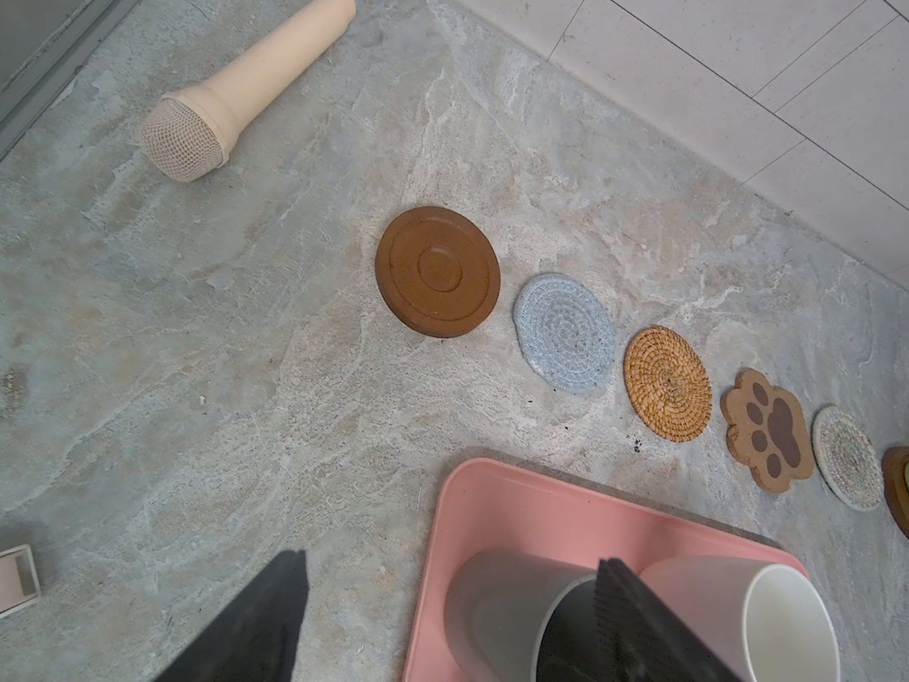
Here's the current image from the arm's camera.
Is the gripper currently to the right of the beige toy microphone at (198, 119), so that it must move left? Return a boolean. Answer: true
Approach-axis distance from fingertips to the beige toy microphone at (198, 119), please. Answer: about 243 millimetres
